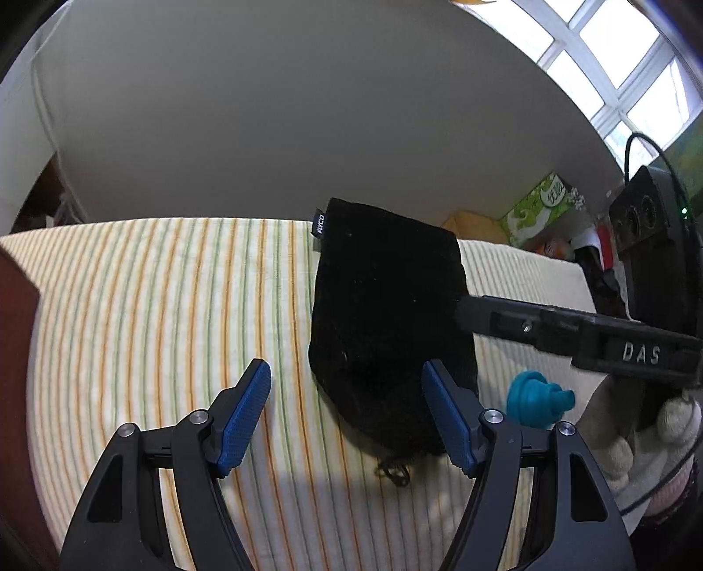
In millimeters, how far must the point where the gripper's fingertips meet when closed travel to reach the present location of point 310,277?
55

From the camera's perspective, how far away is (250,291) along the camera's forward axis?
0.467ft

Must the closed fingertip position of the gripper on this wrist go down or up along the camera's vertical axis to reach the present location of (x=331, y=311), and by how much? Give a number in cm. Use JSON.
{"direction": "up", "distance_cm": 2.6}

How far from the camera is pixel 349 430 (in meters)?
0.129

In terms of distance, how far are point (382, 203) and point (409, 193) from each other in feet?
0.218

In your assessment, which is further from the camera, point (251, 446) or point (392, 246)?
point (392, 246)

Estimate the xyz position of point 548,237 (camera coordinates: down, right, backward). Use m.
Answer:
(-0.150, 0.560, -0.582)

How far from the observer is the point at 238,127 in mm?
357

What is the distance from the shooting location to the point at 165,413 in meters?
0.101

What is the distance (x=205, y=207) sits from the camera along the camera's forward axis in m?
0.499

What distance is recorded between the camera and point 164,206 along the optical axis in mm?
462

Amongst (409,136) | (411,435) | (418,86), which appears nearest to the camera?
(411,435)

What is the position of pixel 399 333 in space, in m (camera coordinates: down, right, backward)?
(0.020, 0.026, -0.129)

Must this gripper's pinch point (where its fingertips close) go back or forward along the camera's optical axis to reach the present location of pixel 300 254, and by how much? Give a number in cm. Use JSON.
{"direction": "forward", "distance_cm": 3.1}

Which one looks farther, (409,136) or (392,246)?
(409,136)

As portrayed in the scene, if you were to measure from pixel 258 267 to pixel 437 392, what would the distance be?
115mm

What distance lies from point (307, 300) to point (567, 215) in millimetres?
712

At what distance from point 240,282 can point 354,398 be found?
87 mm

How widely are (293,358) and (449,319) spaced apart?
87mm

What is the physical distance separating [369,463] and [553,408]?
12.9cm

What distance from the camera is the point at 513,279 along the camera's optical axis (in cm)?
22.1

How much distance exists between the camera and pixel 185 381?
0.112 m

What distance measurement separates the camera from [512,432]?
60mm

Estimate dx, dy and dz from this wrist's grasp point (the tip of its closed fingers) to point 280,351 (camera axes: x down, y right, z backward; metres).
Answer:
(-0.004, -0.033, -0.004)

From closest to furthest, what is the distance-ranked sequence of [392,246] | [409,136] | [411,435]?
[411,435] → [392,246] → [409,136]

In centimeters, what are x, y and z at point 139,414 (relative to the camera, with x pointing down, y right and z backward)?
(6.1, -10.4, -9.5)
